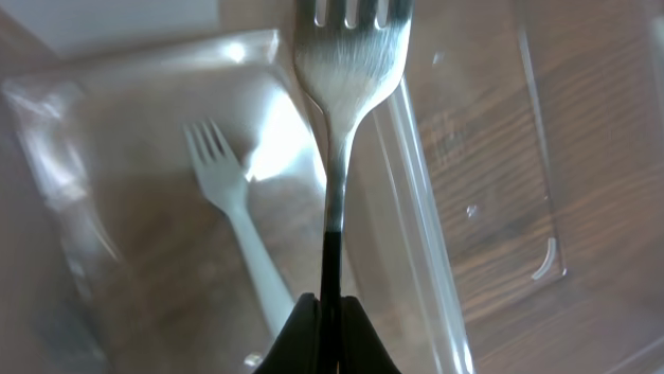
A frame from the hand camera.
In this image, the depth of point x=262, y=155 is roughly 0.23 metres.
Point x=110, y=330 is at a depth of 0.21 metres.
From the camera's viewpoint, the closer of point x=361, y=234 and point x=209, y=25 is point x=209, y=25.
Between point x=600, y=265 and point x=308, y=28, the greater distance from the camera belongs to point x=600, y=265.
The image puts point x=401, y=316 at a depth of 0.26 metres.
